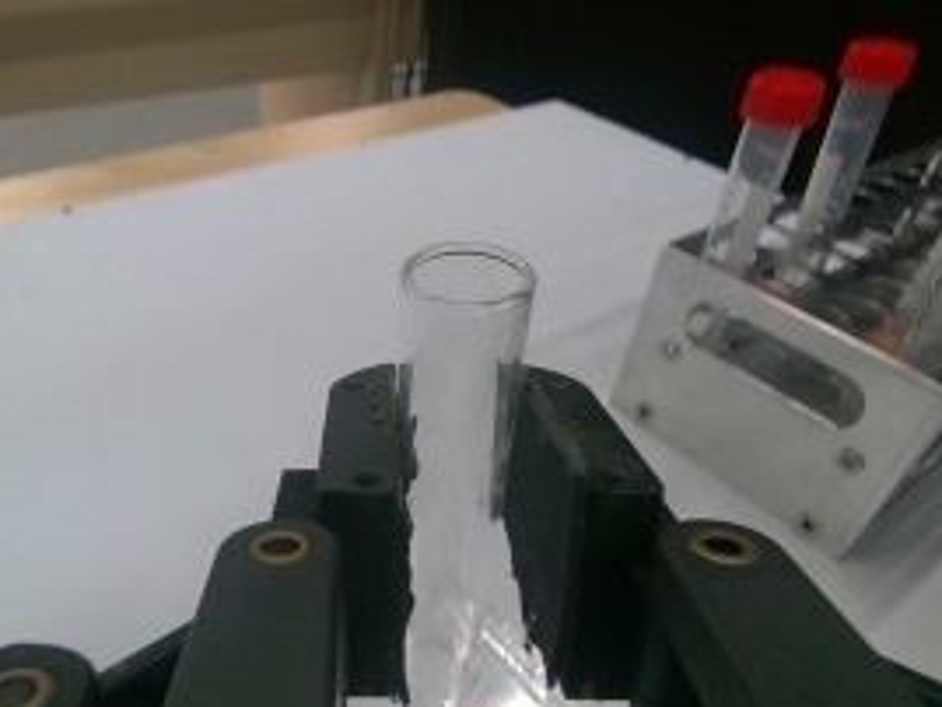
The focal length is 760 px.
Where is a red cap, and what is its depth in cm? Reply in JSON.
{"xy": [786, 92], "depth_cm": 22.2}
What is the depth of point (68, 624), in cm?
21.9
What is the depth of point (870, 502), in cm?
24.1
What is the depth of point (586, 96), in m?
1.269
